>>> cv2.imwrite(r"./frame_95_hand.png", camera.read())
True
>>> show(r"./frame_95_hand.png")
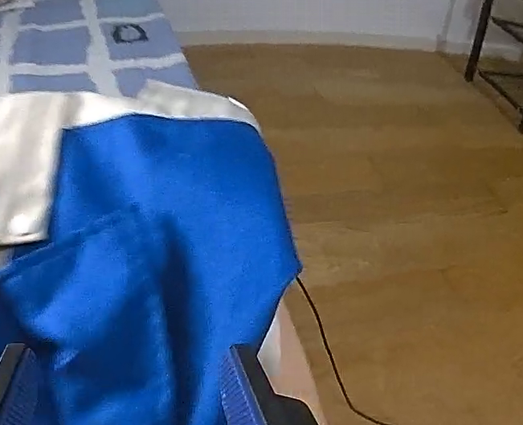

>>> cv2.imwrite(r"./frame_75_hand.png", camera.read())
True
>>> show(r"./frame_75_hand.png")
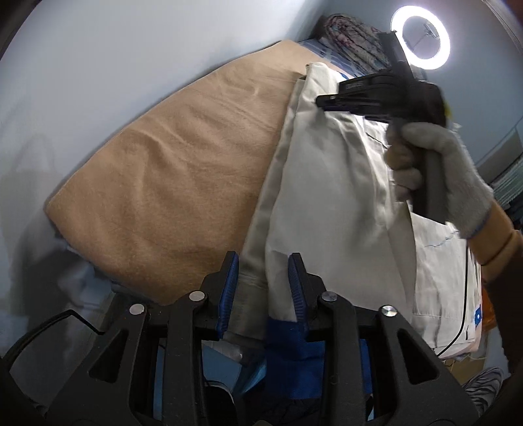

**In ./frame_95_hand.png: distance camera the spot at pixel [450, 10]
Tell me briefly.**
1652 mm from the camera.

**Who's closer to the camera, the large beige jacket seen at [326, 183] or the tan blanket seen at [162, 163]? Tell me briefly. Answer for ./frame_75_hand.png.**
The tan blanket, I think.

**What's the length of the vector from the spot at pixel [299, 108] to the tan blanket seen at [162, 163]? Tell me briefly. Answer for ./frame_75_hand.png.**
roughly 161 mm

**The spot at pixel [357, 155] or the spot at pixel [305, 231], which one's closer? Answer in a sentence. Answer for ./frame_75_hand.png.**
The spot at pixel [305, 231] is closest.

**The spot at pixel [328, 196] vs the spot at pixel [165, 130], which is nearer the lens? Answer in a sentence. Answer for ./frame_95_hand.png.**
The closer one is the spot at pixel [165, 130].

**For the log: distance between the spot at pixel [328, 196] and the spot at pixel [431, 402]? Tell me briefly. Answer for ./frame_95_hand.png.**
About 434 mm.

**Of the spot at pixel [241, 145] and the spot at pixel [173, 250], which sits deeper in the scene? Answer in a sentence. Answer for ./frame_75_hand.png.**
The spot at pixel [241, 145] is deeper.

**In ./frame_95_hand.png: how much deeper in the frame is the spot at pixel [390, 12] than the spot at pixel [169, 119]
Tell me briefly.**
Just about 1299 mm.

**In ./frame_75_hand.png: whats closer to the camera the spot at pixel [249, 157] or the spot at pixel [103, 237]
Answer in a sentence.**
The spot at pixel [103, 237] sits closer.

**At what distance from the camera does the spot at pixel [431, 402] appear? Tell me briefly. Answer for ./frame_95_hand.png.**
648 mm from the camera.

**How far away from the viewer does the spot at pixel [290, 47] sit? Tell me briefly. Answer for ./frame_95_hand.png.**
About 1416 mm.

